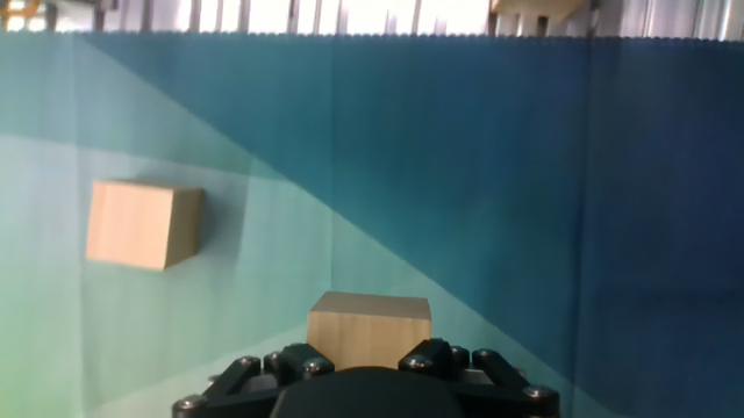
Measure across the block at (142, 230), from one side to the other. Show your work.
Actual size ~ 6.2 cm
Edges: (139, 267), (148, 183)
Size in the image = sqrt((148 - 139)**2 + (267 - 183)**2) = 84 px
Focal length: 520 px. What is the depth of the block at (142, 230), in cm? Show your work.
Depth = focal length * actual size / size in the image = 520 * 6.2 / 84 = 38.4 cm
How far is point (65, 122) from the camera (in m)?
0.440
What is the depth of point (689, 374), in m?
0.443
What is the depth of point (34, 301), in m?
0.453
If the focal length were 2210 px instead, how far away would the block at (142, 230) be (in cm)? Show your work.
Depth = focal length * actual size / size in the image = 2210 * 6.2 / 84 = 163.1 cm
